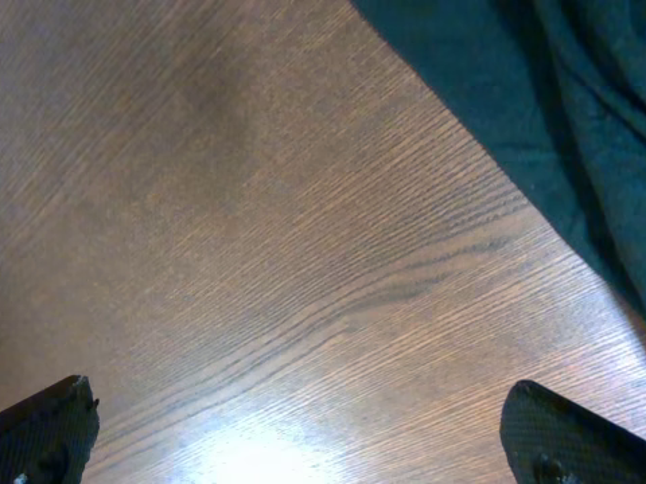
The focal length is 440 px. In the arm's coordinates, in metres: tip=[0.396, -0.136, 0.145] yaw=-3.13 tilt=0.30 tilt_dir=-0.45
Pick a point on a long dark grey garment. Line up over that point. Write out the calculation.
Long dark grey garment: pixel (586, 85)
Where the gripper would land: (377, 225)
Gap right in the picture ≈ 0.085 m
Gap up in the picture ≈ 0.072 m
Picture right, in the arm's axes = (cos(yaw), sin(yaw)) = (cos(-3.13), sin(-3.13)) = (-1.000, -0.012)
Picture up, in the arm's axes = (-sin(yaw), cos(yaw)) = (0.012, -1.000)
Move = gap right × picture right + gap up × picture up = 0.085 × (-1.000, -0.012) + 0.072 × (0.012, -1.000) = (-0.084, -0.073) m
Goal = tip + move = (0.396, -0.136) + (-0.084, -0.073) = (0.312, -0.209) m
Distance to move = √((-0.084)² + (-0.073)²) = 0.111 m
Lined up before moving (within 0.02 m)? 0.111 ≥ 0.02, so no
